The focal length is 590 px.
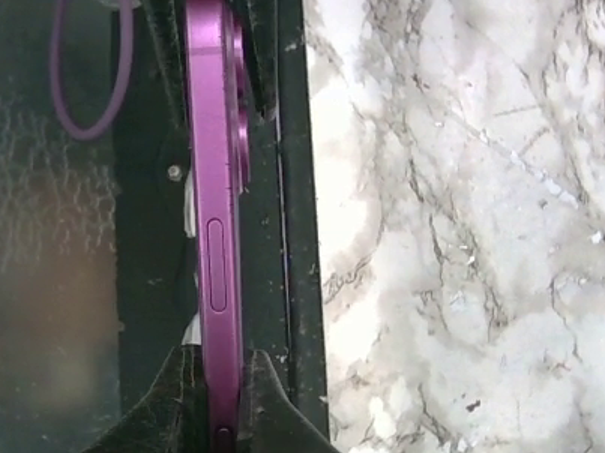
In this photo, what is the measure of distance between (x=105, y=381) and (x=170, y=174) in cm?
15.8

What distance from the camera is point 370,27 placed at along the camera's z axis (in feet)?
1.430

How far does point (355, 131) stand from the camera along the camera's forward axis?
0.423 meters

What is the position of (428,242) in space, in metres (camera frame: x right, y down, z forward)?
(0.083, 0.011, 0.402)

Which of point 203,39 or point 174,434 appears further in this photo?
point 203,39

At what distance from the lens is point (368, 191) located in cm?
41.3

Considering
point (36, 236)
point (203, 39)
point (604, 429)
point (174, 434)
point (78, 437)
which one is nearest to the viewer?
point (174, 434)

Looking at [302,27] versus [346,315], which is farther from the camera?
[302,27]

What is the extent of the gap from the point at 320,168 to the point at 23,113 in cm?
24.1

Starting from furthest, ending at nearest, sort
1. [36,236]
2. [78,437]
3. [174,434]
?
[36,236], [78,437], [174,434]

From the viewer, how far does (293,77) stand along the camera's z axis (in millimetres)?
439

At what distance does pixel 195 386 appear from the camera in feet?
0.356

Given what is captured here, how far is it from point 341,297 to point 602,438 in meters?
0.182

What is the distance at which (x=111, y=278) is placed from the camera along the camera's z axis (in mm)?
422

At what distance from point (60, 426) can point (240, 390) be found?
36.0 centimetres

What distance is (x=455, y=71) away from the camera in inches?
16.61

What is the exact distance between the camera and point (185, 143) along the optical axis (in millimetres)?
433

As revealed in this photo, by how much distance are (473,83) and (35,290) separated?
13.72 inches

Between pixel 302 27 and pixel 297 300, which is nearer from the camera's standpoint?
pixel 297 300

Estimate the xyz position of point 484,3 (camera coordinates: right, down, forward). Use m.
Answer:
(0.123, -0.151, 0.429)

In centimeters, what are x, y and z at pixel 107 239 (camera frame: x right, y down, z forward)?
(-14.5, 0.9, 42.8)

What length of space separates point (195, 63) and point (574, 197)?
346 millimetres

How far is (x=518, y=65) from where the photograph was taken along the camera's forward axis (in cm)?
41.8
